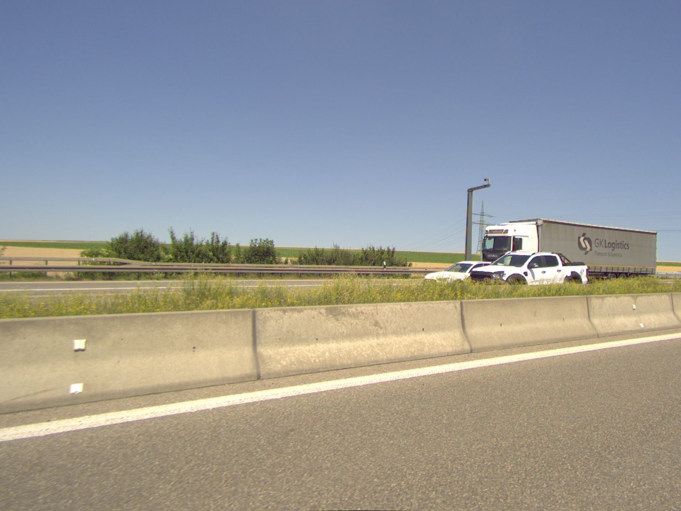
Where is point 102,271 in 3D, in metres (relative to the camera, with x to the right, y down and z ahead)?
(-12.38, 0.84, 22.56)

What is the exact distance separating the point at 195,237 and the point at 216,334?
23.9 metres

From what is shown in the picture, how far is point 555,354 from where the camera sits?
6.44m

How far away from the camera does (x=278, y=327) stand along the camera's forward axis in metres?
5.47

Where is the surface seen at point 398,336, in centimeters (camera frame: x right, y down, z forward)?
(87, 115, 620)

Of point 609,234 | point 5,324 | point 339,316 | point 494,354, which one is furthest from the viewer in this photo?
point 609,234

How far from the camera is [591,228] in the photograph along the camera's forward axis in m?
28.3

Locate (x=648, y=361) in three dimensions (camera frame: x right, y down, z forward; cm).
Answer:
(472, 156, 616)

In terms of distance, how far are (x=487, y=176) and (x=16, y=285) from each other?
34.0m

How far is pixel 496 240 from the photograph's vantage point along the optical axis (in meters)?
27.1

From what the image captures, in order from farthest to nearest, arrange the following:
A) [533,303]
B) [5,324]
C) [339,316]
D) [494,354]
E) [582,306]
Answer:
1. [582,306]
2. [533,303]
3. [494,354]
4. [339,316]
5. [5,324]

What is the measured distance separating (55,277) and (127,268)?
335 cm

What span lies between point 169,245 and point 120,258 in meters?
2.80

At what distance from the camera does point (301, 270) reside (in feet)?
98.5

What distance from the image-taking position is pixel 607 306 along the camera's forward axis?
8.89m

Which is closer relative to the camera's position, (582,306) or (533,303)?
(533,303)

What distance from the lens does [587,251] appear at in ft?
92.4

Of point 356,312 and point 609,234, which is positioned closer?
point 356,312

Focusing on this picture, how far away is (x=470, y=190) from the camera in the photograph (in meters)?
36.7

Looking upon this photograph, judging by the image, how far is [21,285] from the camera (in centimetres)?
637

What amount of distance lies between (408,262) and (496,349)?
1132 inches

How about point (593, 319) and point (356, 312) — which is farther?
point (593, 319)

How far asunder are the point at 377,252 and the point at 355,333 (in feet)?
91.2
